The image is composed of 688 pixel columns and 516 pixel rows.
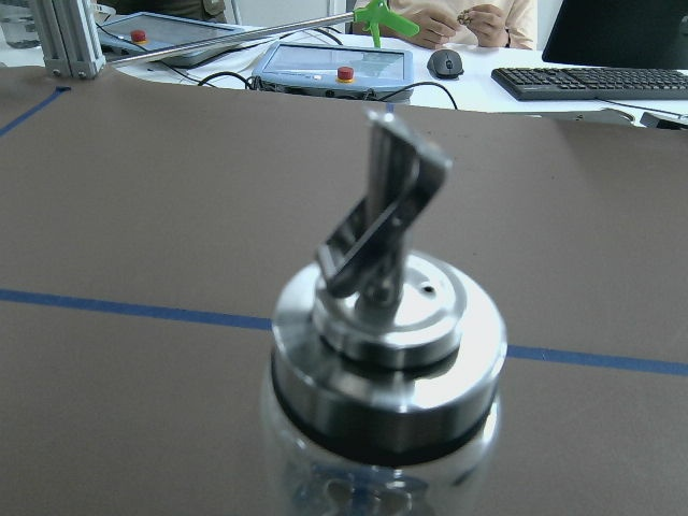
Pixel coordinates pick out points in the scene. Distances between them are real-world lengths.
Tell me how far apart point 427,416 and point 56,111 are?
0.610 m

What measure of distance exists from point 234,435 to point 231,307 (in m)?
0.097

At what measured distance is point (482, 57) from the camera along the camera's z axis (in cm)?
115.9

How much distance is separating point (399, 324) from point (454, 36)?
1293 mm

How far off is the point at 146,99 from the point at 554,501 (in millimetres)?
585

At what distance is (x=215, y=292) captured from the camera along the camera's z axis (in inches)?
13.71

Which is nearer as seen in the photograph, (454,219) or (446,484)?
(446,484)

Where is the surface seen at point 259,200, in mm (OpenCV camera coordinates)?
(-77, -50, 444)

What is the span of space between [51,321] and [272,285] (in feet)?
0.470

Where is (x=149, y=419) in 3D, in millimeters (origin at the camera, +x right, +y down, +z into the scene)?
(-105, 88, 268)

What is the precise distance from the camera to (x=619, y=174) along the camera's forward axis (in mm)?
524

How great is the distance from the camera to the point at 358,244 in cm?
9.3

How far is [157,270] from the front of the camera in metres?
0.363

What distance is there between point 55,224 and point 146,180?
89 mm

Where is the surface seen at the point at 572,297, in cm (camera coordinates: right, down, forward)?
(16.7, 3.0, 36.7)

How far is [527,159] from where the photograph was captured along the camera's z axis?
538mm

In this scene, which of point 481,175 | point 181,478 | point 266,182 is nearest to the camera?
point 181,478

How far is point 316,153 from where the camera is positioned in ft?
1.706

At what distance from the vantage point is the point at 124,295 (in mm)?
341

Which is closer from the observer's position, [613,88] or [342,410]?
[342,410]

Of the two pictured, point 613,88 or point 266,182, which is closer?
point 266,182

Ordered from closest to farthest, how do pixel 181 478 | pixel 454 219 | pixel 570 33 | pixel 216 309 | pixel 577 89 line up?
pixel 181 478
pixel 216 309
pixel 454 219
pixel 570 33
pixel 577 89

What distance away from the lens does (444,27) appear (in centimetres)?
118.0
